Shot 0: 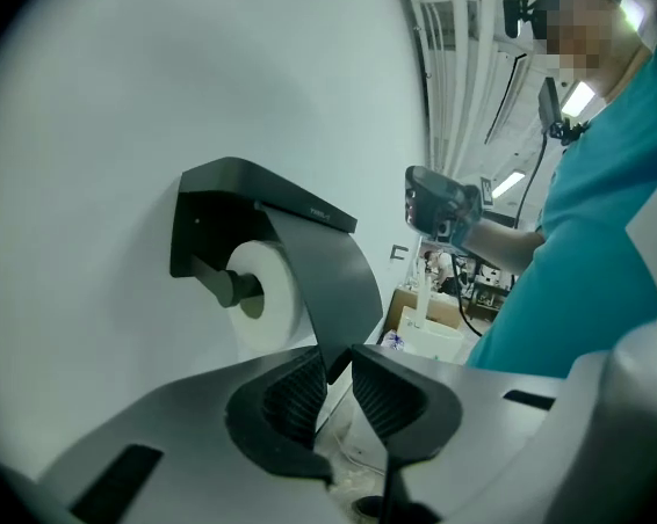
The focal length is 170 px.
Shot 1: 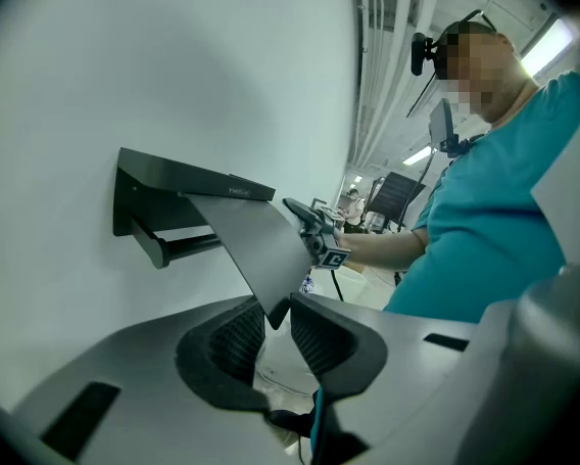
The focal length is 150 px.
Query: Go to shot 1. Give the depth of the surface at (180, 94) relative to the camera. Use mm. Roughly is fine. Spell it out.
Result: One hundred twelve millimetres
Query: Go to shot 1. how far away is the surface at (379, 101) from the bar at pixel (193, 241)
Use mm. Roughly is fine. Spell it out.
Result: Two thousand one hundred ninety-one millimetres
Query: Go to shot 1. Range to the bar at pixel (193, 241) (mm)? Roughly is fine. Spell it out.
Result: One hundred fifty millimetres
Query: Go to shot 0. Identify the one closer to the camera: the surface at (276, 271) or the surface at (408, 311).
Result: The surface at (276, 271)
